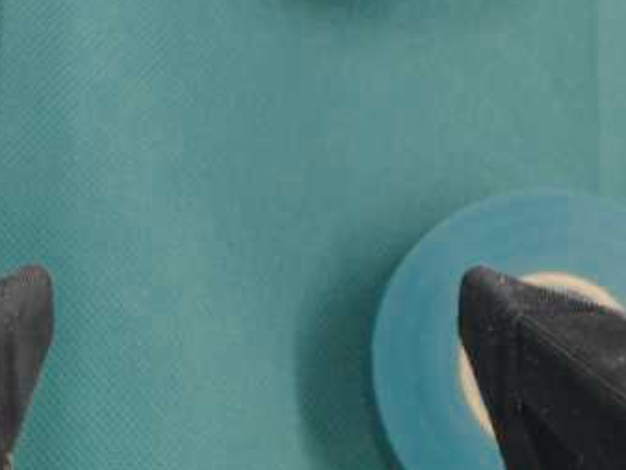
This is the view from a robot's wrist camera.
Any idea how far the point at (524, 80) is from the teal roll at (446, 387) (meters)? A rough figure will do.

About 0.07m.

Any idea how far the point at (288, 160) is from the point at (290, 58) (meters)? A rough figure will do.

About 0.02m.

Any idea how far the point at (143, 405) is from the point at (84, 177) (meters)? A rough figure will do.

About 0.05m.

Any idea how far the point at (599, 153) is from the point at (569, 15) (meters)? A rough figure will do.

About 0.03m.

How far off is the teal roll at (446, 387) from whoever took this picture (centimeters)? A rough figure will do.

23cm.

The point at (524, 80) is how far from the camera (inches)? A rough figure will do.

Estimated at 10in.

